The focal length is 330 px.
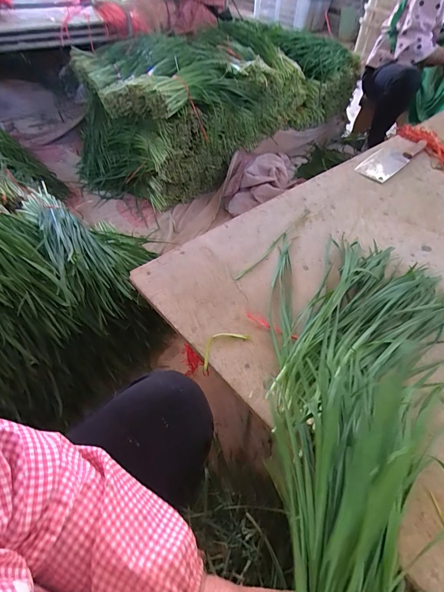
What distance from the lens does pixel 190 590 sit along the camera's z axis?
257mm

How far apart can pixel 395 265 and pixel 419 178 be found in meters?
0.369

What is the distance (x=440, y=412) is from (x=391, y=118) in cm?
136.4

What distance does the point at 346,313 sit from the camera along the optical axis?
514mm

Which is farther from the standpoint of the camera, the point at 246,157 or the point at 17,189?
the point at 246,157

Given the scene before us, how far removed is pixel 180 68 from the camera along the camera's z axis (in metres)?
1.043

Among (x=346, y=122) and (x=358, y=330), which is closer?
(x=358, y=330)

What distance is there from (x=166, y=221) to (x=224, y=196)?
0.263 metres

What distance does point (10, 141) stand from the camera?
1.151 meters

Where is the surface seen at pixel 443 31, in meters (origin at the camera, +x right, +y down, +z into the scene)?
(0.863, -1.028, 1.266)

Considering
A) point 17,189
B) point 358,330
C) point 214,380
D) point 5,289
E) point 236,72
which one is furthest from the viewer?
point 236,72

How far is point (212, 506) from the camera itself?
662 millimetres

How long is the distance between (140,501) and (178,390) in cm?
12.0

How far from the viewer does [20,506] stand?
0.244 meters

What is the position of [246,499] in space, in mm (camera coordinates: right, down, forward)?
(51, 425, 678)

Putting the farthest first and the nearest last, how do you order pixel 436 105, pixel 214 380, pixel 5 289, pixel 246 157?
1. pixel 436 105
2. pixel 246 157
3. pixel 214 380
4. pixel 5 289

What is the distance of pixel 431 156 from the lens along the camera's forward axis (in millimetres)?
908

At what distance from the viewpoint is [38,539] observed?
0.253 meters

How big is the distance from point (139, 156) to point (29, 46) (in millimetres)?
604

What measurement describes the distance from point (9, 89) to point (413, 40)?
5.691 ft

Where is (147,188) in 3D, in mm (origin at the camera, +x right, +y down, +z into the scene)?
(-298, -431, 1306)

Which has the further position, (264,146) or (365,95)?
(365,95)

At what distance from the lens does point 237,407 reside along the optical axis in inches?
32.93
